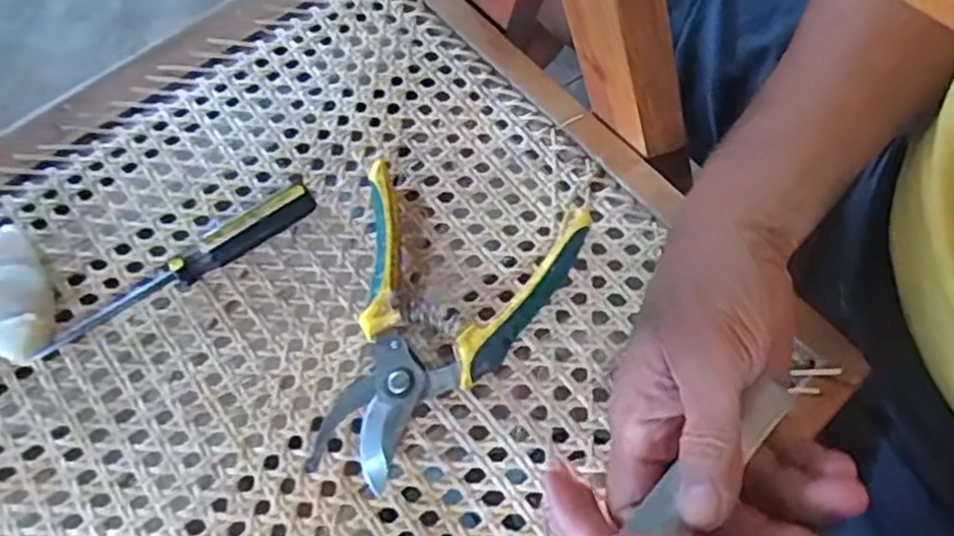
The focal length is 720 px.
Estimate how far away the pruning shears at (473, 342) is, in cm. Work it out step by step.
Opposite edges: (384, 159), (308, 471)
Actual size across the view ≈ 18.5 cm
Size in pixels = √((384 - 308)² + (471 - 159)²) = 321 px
Distance from the camera = focal length · actual size / size in pixels = 720 · 18.5 / 321 = 41.5 cm
